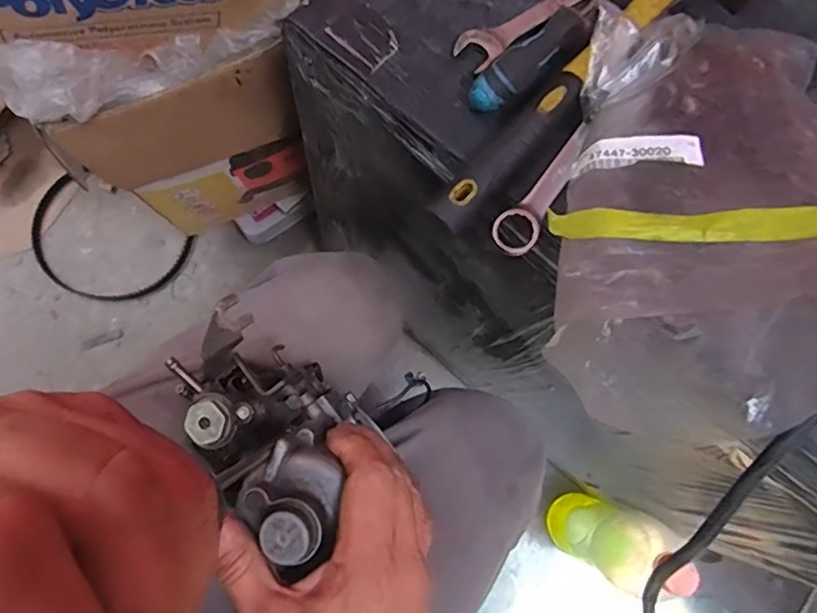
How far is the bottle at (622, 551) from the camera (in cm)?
73.7
